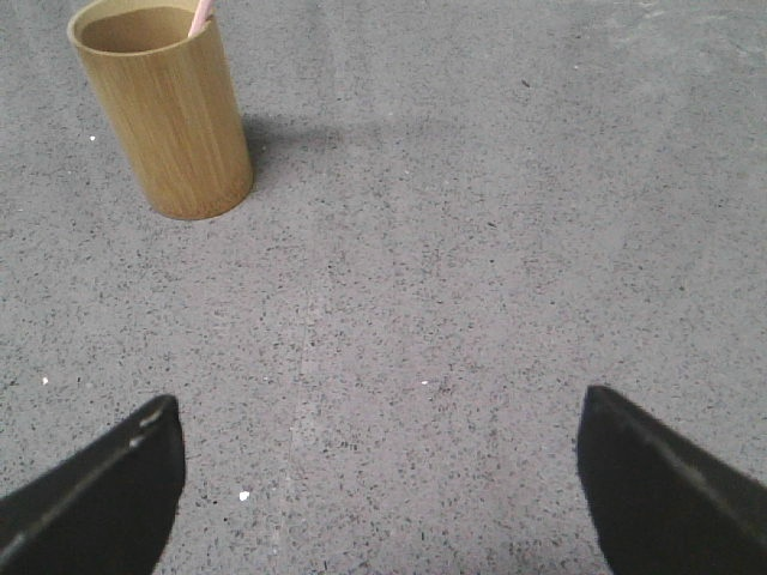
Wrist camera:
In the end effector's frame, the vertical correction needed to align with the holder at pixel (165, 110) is 0.039 m up.
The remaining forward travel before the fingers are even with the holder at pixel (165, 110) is 0.257 m.
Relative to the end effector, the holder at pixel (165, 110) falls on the left.
